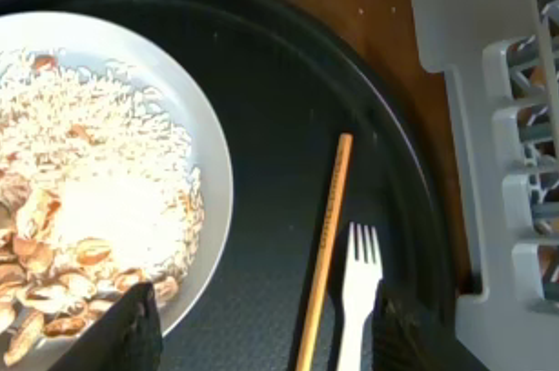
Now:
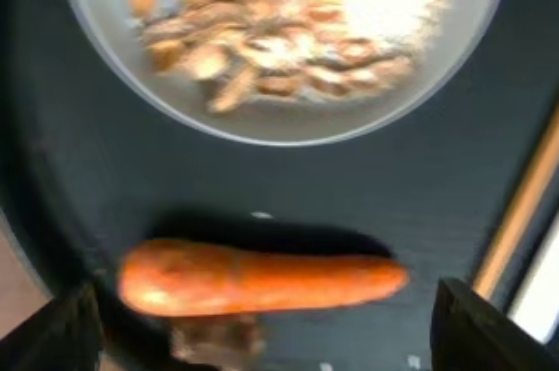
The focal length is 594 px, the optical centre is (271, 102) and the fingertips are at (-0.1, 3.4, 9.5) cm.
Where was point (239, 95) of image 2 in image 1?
[30, 343]
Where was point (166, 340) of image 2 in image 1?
out of view
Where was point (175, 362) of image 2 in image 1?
out of view
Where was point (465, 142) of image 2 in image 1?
[240, 336]
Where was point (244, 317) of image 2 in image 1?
out of view
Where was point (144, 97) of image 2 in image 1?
out of view
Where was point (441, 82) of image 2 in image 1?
[202, 291]
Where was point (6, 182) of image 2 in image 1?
out of view
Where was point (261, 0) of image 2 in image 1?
[36, 257]
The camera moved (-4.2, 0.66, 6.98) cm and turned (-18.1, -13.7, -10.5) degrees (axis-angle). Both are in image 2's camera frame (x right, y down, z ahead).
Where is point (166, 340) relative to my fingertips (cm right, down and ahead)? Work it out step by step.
In image 1: out of view, so can't triangulate
Depth by eye ≈ 27.4 cm
Right of the camera = (x - centre x) × depth / focal length = (166 - 271) × 27.4 / 594 = -4.8 cm
Down from the camera = (y - centre y) × depth / focal length = (340 - 102) × 27.4 / 594 = 11.0 cm
From the fingertips = (right, down, depth) - fingertips = (-4.8, 11.0, 27.4) - (-0.1, 3.4, 9.5) = (-4.7, 7.6, 17.9) cm
Between the fingers? no
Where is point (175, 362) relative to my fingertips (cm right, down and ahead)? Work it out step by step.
In image 1: out of view, so can't triangulate
Depth by eye ≈ 27.3 cm
Right of the camera ≈ -4.4 cm
Down from the camera ≈ 12.1 cm
From the fingertips = (right, down, depth) - fingertips = (-4.4, 12.1, 27.3) - (-0.1, 3.4, 9.5) = (-4.3, 8.7, 17.8) cm
Between the fingers? no
